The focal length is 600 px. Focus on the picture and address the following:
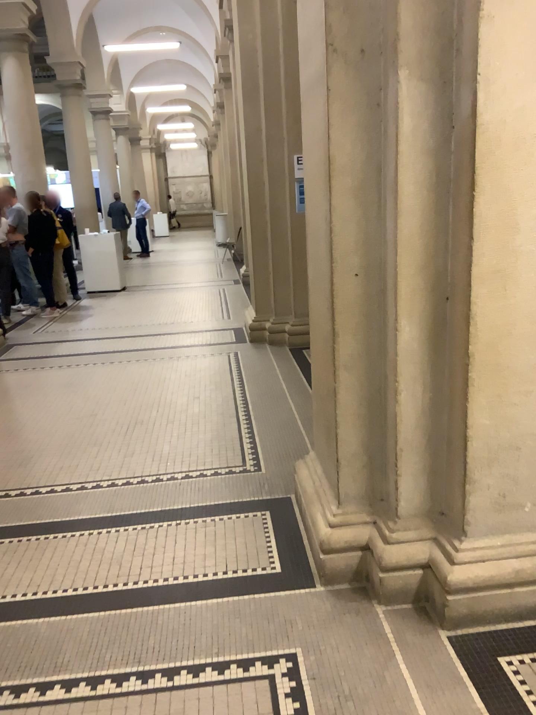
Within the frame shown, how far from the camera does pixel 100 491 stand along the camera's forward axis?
3.19m

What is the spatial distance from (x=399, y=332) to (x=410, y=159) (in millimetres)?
564

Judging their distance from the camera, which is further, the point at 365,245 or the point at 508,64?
the point at 365,245

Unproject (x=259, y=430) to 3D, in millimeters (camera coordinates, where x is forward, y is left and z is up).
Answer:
(3857, 61, -483)

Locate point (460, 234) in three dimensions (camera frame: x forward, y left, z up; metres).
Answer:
(1.82, -0.59, 0.37)

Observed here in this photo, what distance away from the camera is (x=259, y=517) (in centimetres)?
283

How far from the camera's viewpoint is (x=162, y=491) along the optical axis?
315 cm

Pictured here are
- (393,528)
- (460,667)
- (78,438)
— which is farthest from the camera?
(78,438)

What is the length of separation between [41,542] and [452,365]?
1.98m

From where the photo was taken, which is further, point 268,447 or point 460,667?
point 268,447

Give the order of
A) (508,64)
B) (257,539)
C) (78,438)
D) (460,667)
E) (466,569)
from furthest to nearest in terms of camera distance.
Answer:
(78,438)
(257,539)
(466,569)
(460,667)
(508,64)

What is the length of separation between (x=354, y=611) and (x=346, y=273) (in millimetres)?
1212

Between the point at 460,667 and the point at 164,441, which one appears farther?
the point at 164,441

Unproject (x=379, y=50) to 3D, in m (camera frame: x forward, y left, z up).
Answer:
(1.92, -0.36, 0.98)

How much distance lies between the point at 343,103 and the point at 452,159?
412mm

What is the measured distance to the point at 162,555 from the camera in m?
2.56

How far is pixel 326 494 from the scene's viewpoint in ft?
8.07

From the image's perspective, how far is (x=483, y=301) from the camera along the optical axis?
1.86 meters

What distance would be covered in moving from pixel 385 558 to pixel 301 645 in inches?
16.9

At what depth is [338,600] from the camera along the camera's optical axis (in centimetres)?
222

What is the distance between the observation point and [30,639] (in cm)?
211

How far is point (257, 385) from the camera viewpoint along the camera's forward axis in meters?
4.77

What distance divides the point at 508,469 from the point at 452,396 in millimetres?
311
